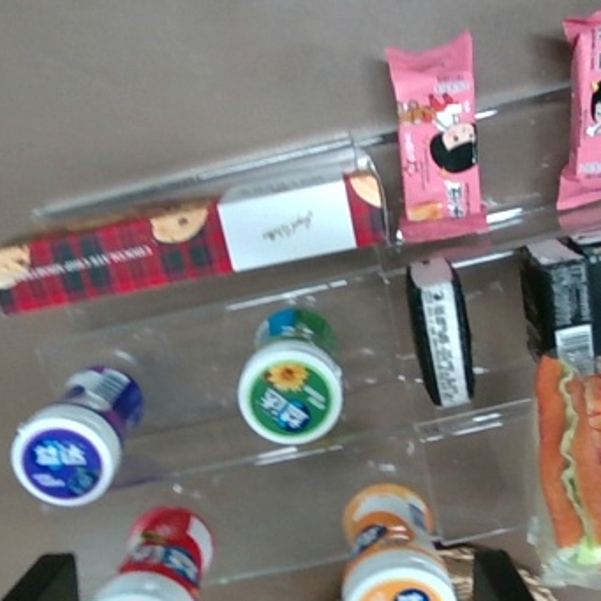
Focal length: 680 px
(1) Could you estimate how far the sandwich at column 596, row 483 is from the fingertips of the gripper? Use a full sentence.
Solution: The Euclidean distance from the gripper fingertips to the sandwich at column 596, row 483 is 8.1 inches.
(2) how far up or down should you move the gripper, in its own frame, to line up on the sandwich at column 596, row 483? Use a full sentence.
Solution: The TCP, moving up or down in the gripper frame to center on the sandwich at column 596, row 483, needs to go 1.5 inches down.
